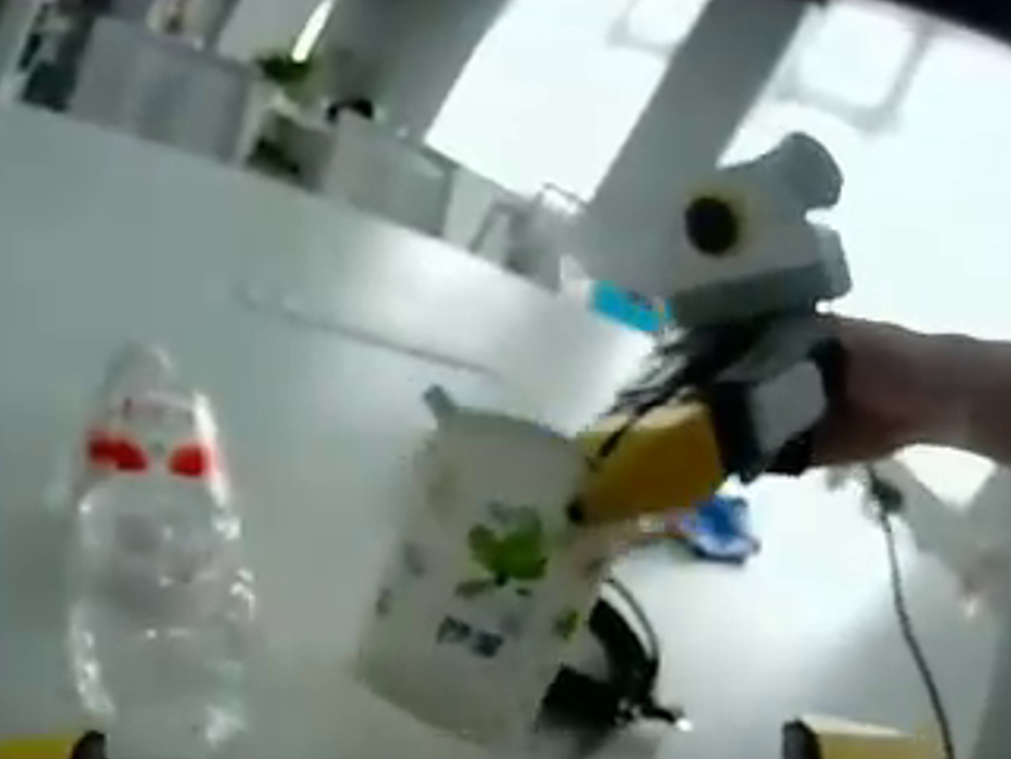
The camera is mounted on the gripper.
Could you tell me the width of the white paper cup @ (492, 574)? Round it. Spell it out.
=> six centimetres
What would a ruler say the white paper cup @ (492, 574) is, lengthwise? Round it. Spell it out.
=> nine centimetres
